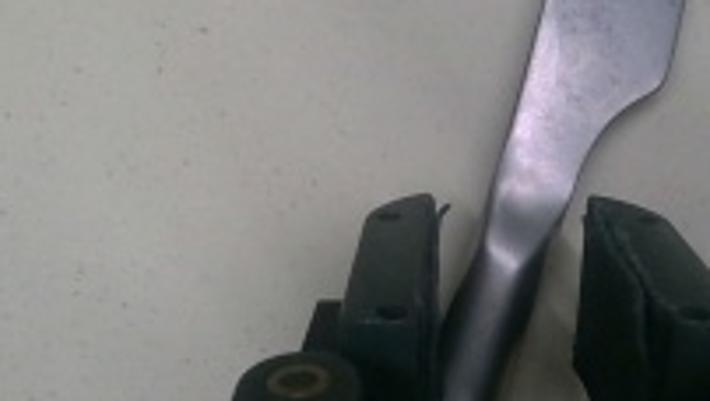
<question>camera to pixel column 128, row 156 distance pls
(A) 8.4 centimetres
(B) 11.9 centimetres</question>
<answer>B</answer>
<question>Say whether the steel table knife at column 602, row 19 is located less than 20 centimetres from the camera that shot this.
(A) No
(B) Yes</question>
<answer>B</answer>
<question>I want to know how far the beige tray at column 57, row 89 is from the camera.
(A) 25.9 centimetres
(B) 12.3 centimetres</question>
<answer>B</answer>
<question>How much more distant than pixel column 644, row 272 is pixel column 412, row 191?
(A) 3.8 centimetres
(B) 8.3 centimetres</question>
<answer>A</answer>
